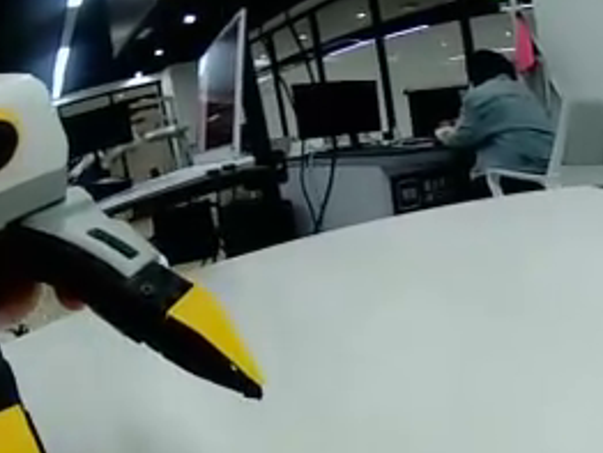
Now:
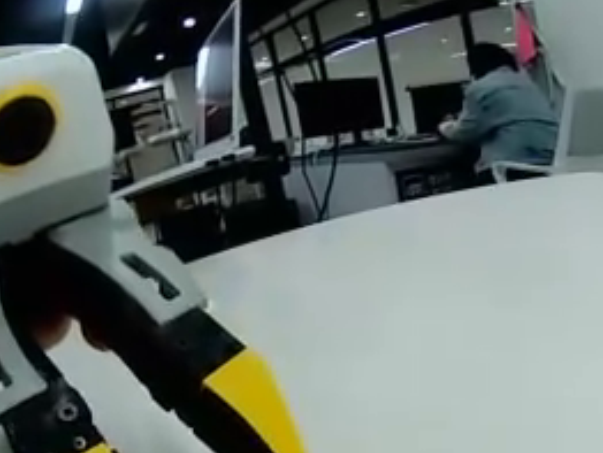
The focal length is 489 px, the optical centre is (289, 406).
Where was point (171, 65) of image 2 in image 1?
[170, 61]
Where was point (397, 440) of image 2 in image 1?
out of view
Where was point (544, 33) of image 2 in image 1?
[543, 42]
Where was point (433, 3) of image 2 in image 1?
[434, 7]
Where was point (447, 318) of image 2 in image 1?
[437, 339]
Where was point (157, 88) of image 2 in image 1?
[155, 83]
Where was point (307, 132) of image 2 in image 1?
[304, 133]
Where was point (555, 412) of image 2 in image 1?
[532, 434]
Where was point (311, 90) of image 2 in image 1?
[309, 92]
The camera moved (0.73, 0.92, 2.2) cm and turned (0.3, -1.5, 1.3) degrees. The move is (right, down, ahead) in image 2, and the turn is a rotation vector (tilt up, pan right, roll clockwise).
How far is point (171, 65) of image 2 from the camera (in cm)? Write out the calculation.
In image 1: (170, 61)
Lens distortion: too large to triangulate
Depth ≈ 421.4 cm
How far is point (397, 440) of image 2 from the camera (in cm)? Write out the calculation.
In image 1: out of view, so can't triangulate
Depth ≈ 19.4 cm
